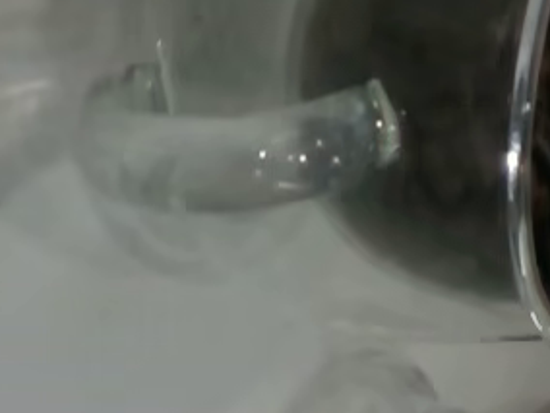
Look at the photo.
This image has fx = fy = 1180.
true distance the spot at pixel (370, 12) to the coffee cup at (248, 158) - 4.0 centimeters
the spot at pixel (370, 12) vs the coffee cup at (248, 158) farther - the spot at pixel (370, 12)
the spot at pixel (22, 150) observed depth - 19.4 centimeters
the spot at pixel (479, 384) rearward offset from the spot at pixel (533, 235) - 18.6 centimeters
